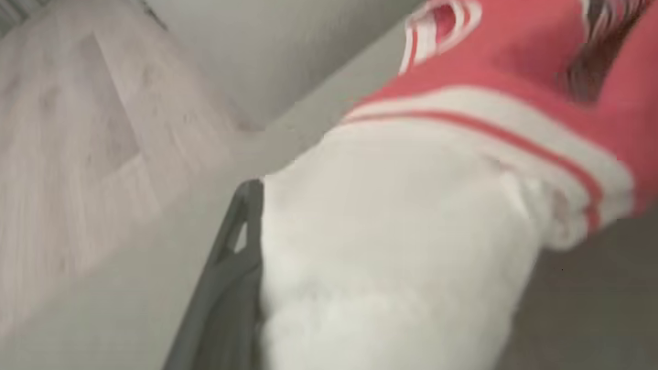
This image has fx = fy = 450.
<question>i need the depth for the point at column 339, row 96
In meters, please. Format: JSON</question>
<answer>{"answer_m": 0.32}</answer>
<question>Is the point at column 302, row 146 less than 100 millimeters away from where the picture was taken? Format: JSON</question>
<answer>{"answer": false}</answer>
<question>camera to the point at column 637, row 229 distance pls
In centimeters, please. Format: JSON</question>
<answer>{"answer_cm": 18}</answer>
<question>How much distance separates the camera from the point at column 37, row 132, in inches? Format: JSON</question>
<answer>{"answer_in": 56}</answer>
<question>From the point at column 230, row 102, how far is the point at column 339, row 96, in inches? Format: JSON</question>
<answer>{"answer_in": 31}</answer>
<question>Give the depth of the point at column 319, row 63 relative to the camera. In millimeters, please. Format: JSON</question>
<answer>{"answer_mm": 473}</answer>
